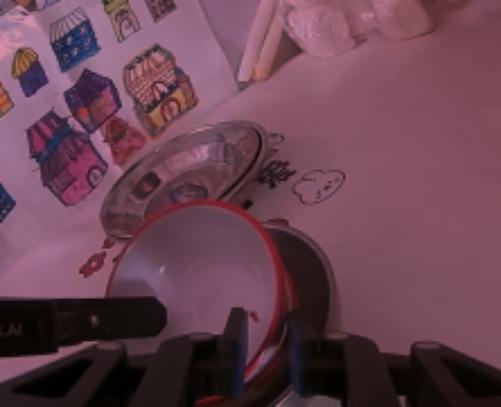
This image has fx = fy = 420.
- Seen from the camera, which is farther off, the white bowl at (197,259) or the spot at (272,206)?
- the spot at (272,206)
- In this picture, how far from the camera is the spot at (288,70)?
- 55.0 centimetres
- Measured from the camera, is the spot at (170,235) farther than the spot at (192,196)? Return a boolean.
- false
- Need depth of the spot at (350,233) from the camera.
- 27.1 centimetres
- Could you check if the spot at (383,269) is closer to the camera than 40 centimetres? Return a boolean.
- true
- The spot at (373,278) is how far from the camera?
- 23.4 centimetres
